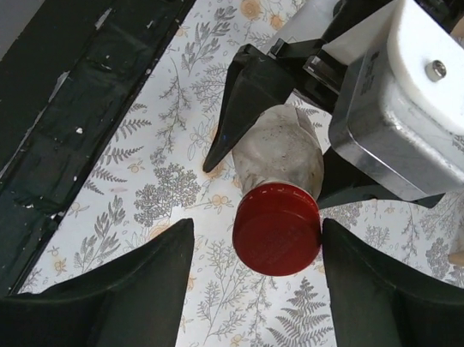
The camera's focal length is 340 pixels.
the red cap at (278, 222) camera range - 143 millimeters
the bottle at (278, 158) z distance from camera - 184 millimeters
the bottle at (278, 158) left-right relation to gripper - Right
